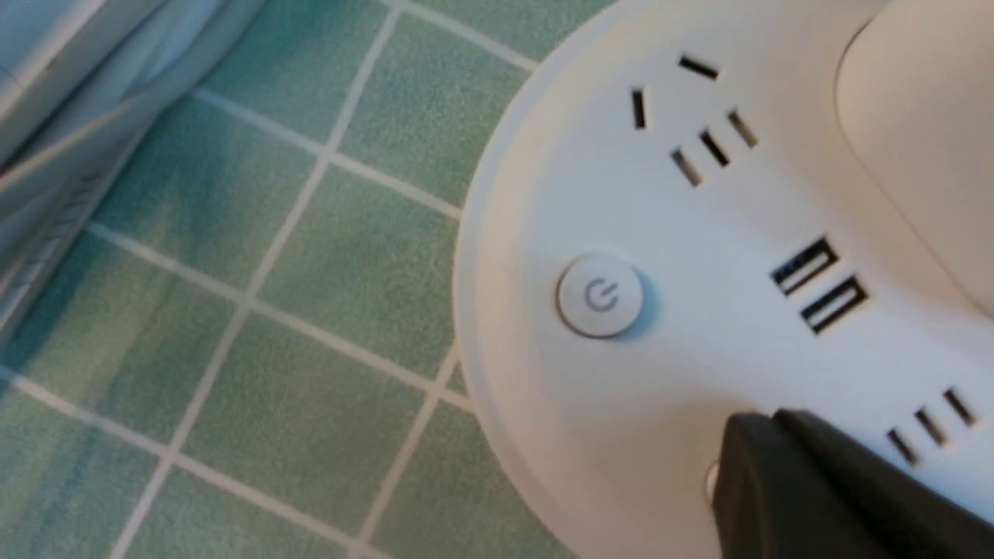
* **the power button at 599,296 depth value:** 12.6 cm
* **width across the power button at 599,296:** 1.5 cm
